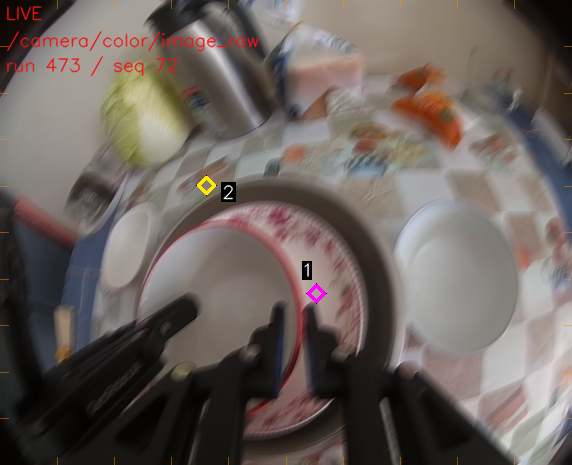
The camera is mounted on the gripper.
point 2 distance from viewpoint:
0.290 metres
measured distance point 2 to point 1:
0.229 metres
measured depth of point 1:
0.160 metres
